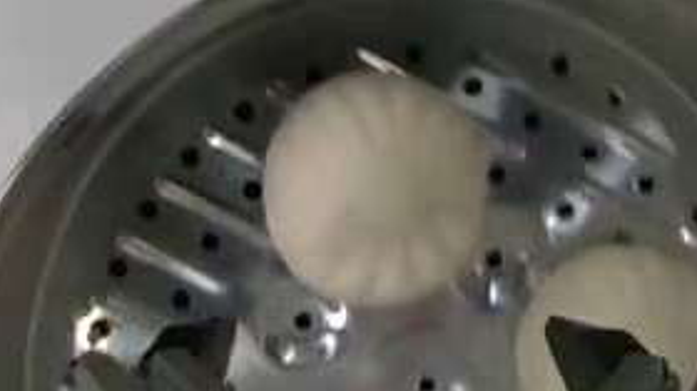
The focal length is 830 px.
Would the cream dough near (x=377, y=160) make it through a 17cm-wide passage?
Yep

